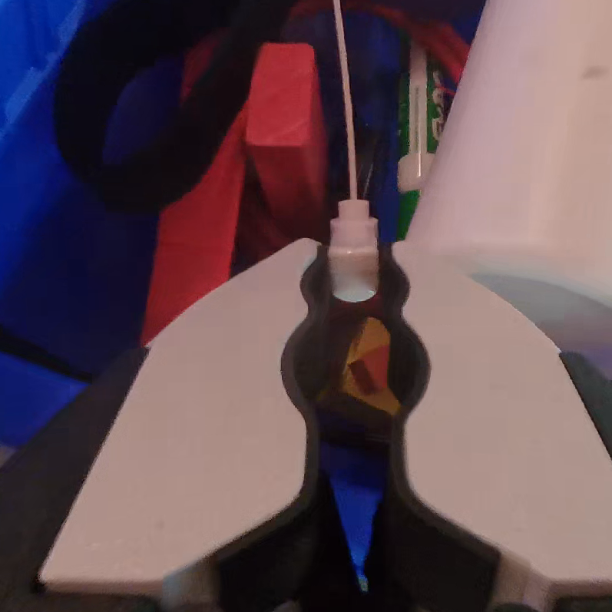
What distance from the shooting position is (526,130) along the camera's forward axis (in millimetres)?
135

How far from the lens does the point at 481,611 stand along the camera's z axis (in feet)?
0.227

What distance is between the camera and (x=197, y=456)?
7.9 cm

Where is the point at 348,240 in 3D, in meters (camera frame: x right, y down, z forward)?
(0.010, -0.014, 0.131)

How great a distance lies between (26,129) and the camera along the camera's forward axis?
0.144 meters

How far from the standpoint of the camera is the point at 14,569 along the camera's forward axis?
0.068 m

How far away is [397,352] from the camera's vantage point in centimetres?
10.3

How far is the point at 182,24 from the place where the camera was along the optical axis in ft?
0.510

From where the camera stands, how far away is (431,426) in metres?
0.081

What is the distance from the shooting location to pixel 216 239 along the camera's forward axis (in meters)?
0.161
